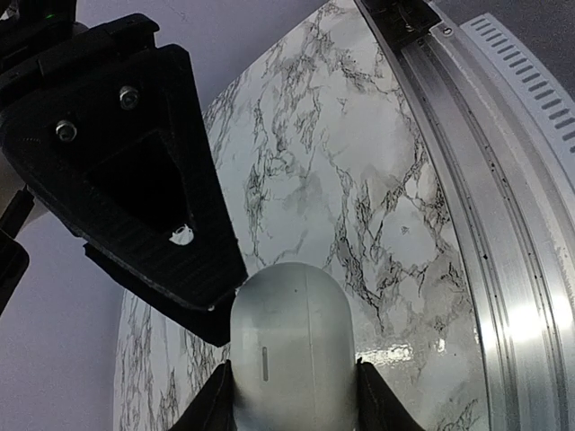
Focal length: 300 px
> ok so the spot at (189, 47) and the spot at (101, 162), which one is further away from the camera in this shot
The spot at (189, 47)
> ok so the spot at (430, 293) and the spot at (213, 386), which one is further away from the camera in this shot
The spot at (430, 293)
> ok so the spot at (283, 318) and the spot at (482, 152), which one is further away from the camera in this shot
The spot at (482, 152)
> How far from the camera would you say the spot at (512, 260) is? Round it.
15 centimetres
